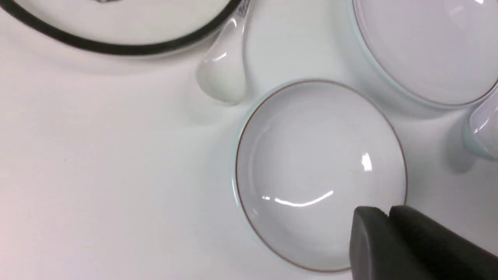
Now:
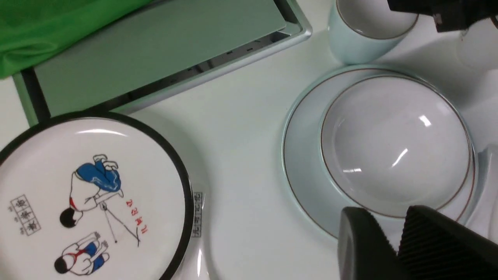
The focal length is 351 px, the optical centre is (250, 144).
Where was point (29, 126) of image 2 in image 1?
out of view
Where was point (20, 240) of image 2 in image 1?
out of view
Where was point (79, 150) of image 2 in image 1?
out of view
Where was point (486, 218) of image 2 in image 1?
[486, 122]
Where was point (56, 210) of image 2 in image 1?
out of view
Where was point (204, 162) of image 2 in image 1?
out of view
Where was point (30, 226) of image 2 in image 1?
out of view
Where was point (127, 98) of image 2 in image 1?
out of view
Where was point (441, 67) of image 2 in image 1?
out of view
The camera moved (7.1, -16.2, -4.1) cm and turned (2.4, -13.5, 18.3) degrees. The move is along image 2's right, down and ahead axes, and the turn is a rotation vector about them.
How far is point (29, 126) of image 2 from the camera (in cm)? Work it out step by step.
In image 1: out of view, so can't triangulate
Estimated depth ≈ 33.6 cm
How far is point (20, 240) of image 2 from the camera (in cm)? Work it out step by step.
In image 1: out of view, so can't triangulate
Estimated depth ≈ 30.5 cm
